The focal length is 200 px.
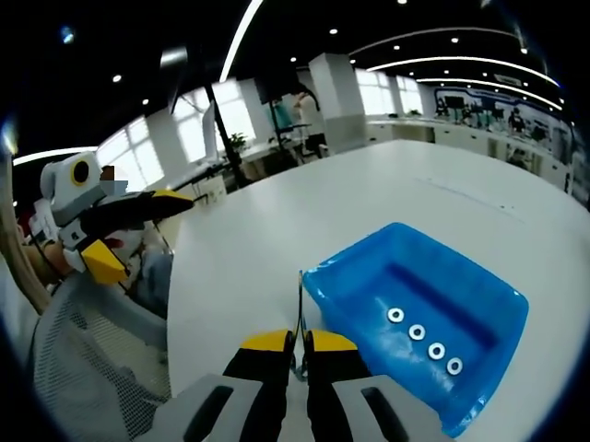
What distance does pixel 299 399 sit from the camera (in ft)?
0.372

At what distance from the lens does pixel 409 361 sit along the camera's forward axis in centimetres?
11.2

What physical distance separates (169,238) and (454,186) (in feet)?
10.686

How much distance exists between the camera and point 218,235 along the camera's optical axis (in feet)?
1.282

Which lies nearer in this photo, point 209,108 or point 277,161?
point 209,108

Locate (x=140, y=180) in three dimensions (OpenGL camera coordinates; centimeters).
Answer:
(-336.5, 118.4, -303.6)

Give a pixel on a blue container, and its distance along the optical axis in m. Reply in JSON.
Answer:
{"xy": [461, 277], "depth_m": 0.122}

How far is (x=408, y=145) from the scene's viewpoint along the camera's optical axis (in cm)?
74.1

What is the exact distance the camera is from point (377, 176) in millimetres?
463

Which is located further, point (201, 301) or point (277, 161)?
point (277, 161)

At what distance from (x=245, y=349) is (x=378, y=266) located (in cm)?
16.5

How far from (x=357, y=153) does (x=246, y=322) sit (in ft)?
2.545

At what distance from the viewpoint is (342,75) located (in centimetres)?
278.2

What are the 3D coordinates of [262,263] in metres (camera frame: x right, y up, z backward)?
(-0.051, -0.040, -0.274)

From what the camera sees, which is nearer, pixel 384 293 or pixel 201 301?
pixel 384 293

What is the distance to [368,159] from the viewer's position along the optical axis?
0.621m

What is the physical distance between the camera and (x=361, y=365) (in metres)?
0.063

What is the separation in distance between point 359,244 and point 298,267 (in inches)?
3.89
